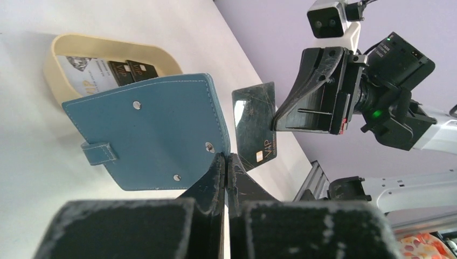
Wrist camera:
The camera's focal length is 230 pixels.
The black card located at (255, 123) — how long is it? Measure in inches. Don't guess: give missing if it isn't shown.
Answer: about 3.3 in
